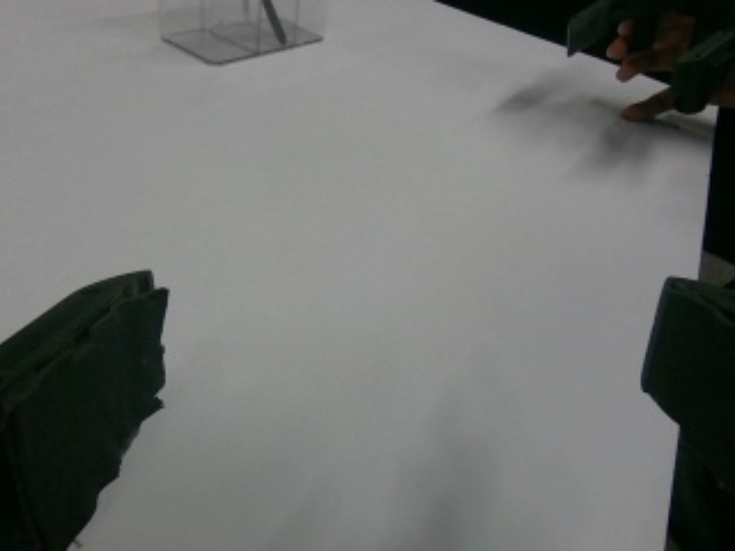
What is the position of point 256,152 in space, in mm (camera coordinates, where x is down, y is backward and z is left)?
(-67, -271, 61)

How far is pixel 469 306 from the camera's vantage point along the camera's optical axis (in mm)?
214

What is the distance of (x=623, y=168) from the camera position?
1.151 ft

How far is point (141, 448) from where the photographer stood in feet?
0.461

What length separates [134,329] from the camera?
0.263 ft

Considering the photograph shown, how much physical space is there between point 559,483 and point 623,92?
0.439 m

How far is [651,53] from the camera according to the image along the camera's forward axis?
38.6 centimetres

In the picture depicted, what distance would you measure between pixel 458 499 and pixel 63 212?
0.625 feet

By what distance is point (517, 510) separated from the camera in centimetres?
15.1

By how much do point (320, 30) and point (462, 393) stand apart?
1.158 ft

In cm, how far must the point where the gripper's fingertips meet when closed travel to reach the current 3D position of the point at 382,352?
7.5

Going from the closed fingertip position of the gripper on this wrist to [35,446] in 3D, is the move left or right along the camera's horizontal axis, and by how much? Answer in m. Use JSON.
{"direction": "left", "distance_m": 0.046}

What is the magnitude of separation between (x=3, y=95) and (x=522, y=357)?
0.300 metres

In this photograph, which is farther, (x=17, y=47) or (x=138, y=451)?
(x=17, y=47)

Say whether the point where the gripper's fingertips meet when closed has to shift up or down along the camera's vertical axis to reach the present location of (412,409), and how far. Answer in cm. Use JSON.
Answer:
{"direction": "down", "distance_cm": 3.8}

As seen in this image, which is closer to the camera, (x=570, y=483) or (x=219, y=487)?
(x=219, y=487)

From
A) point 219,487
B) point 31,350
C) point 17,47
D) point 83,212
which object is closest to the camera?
point 31,350

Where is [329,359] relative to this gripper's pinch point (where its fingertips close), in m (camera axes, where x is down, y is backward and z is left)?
(0.022, -0.064, 0.021)

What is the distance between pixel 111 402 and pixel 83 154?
209 millimetres

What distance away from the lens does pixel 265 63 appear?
0.367 meters

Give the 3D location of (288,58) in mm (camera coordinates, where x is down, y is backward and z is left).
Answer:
(-166, -380, 61)

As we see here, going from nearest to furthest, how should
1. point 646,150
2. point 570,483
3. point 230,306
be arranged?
point 570,483 < point 230,306 < point 646,150

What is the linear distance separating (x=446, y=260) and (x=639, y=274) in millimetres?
106

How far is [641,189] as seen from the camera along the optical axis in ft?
1.090

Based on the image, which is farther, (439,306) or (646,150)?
(646,150)

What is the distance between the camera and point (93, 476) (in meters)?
0.069

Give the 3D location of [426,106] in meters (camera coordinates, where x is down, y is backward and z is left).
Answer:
(-0.123, -0.363, -0.042)
